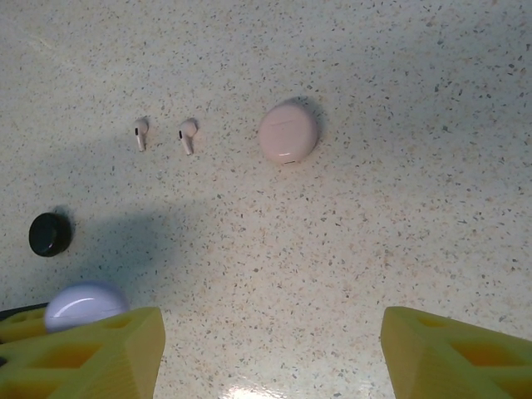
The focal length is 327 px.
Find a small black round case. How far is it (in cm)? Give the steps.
Position in the image: (49, 233)
Edge pixels: (28, 234), (72, 234)
Apparent span = 72 - 28 = 44 px
Physical span ≈ 4.7 cm
Distance = focal length × physical span / apparent span = 327 × 4.7 / 44 = 34.9 cm
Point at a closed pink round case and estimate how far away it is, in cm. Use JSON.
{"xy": [288, 132], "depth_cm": 25.7}
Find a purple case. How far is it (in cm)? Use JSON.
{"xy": [84, 303], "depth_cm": 20.2}
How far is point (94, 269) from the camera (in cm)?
34.0
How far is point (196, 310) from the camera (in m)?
0.29
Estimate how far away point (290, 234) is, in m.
0.27
